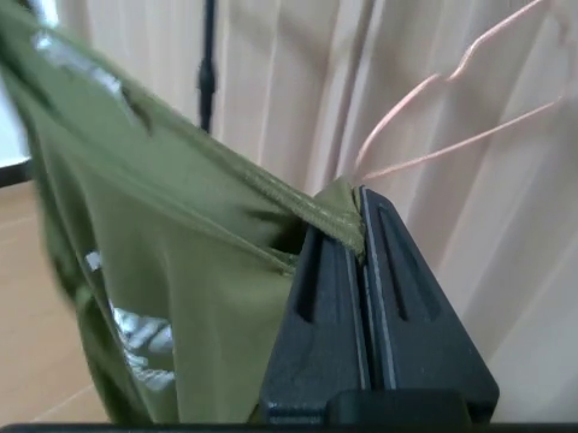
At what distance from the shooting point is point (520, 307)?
709mm

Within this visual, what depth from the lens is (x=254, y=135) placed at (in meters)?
0.985

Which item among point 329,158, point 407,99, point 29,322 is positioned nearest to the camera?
point 407,99

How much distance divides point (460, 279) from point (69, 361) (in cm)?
99.2

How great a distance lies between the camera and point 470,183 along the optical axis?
26.78 inches

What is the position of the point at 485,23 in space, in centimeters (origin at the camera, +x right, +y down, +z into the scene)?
(30.1, -29.6, 57.3)

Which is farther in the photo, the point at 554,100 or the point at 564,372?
the point at 564,372

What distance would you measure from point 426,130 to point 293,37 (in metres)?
0.317

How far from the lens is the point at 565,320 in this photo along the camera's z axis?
26.29 inches

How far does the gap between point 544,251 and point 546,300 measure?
10.0cm

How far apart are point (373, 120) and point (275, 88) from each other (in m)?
0.239

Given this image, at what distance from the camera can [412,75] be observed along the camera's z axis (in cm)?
67.7

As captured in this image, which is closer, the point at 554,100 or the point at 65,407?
the point at 554,100

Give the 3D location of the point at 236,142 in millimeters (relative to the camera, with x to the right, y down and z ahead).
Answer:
(-130, -188, 1019)

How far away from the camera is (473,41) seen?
59.2cm

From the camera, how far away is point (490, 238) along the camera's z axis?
704 millimetres

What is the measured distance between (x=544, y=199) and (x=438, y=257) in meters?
0.235

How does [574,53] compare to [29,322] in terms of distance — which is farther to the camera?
[29,322]

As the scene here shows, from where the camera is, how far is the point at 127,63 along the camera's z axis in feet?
3.808

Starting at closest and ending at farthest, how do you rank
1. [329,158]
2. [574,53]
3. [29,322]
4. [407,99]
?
[574,53] → [407,99] → [329,158] → [29,322]

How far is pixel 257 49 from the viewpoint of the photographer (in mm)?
877

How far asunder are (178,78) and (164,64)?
0.057 metres

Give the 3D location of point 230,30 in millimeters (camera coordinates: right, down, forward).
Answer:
(-125, -406, 873)
